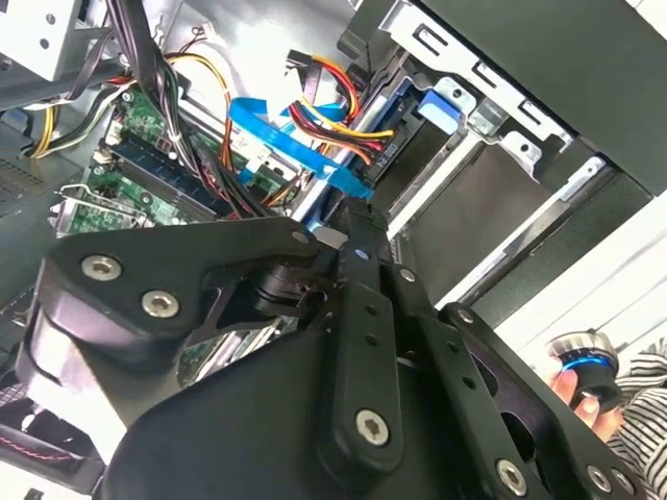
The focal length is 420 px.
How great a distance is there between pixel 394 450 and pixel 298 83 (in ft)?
0.506

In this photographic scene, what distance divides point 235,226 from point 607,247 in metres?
0.369

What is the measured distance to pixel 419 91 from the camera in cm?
16.6

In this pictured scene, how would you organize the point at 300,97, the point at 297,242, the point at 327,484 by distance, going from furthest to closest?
the point at 300,97
the point at 297,242
the point at 327,484

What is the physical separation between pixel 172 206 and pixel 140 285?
303 millimetres

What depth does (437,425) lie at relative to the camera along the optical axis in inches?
3.05

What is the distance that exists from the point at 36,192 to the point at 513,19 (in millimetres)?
332

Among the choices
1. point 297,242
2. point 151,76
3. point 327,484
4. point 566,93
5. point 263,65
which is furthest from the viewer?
point 263,65

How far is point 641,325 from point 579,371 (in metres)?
0.078

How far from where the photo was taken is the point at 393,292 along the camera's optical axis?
11.9 centimetres

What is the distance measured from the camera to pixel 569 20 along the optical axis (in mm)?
129

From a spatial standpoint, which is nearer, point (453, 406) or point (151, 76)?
point (453, 406)

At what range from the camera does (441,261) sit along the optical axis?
262 mm

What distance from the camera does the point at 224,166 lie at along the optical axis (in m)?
0.278

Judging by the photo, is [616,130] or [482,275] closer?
[616,130]

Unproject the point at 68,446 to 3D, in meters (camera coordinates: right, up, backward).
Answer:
(-0.204, -0.154, -0.317)

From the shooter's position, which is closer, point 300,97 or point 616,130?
point 616,130

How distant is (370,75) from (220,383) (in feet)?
0.831

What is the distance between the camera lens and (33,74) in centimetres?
20.9

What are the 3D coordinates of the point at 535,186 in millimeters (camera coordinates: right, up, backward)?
(92, 28, -185)

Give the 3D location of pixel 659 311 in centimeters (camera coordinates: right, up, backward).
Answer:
(31.0, -6.0, -38.7)

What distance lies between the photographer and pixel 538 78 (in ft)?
0.453

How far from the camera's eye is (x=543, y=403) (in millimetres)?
92
